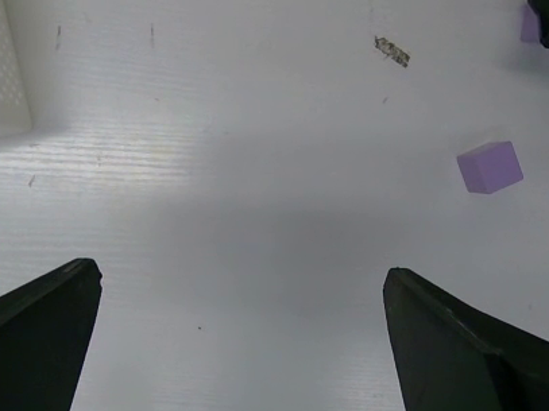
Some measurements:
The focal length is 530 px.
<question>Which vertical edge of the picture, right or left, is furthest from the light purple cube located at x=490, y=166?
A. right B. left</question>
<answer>B. left</answer>
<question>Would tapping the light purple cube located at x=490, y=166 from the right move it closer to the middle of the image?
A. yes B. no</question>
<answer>A. yes</answer>
